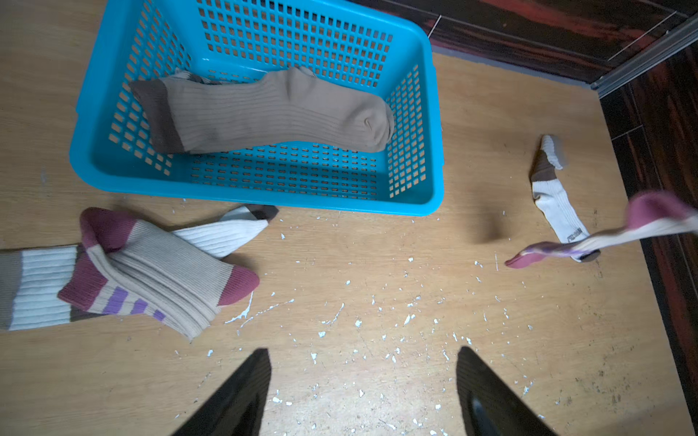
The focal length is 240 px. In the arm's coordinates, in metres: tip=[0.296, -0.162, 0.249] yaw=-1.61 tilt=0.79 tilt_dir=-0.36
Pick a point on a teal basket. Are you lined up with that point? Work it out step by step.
Teal basket: pixel (366, 50)
Where the gripper would land if lowered vertically: (298, 311)
Gap right in the picture ≈ 0.073 m
Gap up in the picture ≈ 0.339 m
Picture right, in the arm's axes = (cos(yaw), sin(yaw)) = (cos(-1.61), sin(-1.61)) = (-0.039, -0.999)
Picture up, in the arm's axes = (-sin(yaw), cos(yaw)) = (0.999, -0.039)
Move = gap right × picture right + gap up × picture up = 0.073 × (-0.039, -0.999) + 0.339 × (0.999, -0.039) = (0.336, -0.086) m
Target = tip + move = (0.296, -0.162) + (0.336, -0.086) = (0.632, -0.248) m
Distance to move = √(0.336² + (-0.086)²) = 0.347 m
Lined up (within 0.02 m)? 0.347 ≥ 0.02, so no
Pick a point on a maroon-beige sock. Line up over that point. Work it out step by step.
Maroon-beige sock: pixel (141, 271)
Where the gripper would land if lowered vertically: (298, 311)
Gap right in the picture ≈ -0.162 m
Gap up in the picture ≈ 0.044 m
Picture right, in the arm's axes = (cos(yaw), sin(yaw)) = (cos(-1.61), sin(-1.61)) = (-0.039, -0.999)
Picture up, in the arm's axes = (-sin(yaw), cos(yaw)) = (0.999, -0.039)
Move = gap right × picture right + gap up × picture up = -0.162 × (-0.039, -0.999) + 0.044 × (0.999, -0.039) = (0.050, 0.160) m
Target = tip + move = (0.296, -0.162) + (0.050, 0.160) = (0.346, -0.002) m
Distance to move = √(0.050² + 0.160²) = 0.168 m
Already lined up (within 0.02 m)? 0.168 ≥ 0.02, so no
